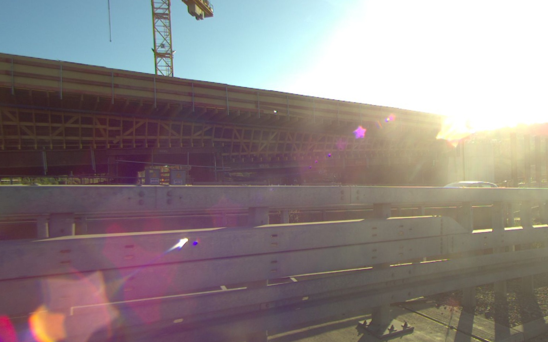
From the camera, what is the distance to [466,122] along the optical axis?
98.5 feet

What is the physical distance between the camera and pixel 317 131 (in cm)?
2528

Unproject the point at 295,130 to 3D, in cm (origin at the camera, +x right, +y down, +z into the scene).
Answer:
(150, -262, 2629)

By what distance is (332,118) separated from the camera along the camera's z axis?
23597 millimetres

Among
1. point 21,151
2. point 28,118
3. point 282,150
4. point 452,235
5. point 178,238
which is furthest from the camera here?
point 282,150

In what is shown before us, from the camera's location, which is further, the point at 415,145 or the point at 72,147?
the point at 415,145

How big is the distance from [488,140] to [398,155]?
9.95 m

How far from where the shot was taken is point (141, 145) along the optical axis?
20332 millimetres

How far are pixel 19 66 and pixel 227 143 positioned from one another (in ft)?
40.0

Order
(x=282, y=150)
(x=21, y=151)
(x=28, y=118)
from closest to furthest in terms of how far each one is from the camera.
(x=21, y=151), (x=28, y=118), (x=282, y=150)

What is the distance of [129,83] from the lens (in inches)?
699

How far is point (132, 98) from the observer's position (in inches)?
716

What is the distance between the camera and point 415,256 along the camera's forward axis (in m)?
3.57

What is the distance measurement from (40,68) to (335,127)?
16.5 m

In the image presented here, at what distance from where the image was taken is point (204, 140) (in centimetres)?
2438

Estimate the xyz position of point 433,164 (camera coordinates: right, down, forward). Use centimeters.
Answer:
(1262, -50, 3020)

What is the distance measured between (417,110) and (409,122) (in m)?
1.26

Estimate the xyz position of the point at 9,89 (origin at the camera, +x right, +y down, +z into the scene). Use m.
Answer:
(-10.81, -3.19, 16.32)

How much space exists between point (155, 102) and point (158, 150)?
2.83 m

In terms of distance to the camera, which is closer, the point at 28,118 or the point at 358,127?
the point at 28,118

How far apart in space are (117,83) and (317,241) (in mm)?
16753

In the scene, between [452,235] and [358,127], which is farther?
[358,127]

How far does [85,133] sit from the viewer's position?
21.3 m
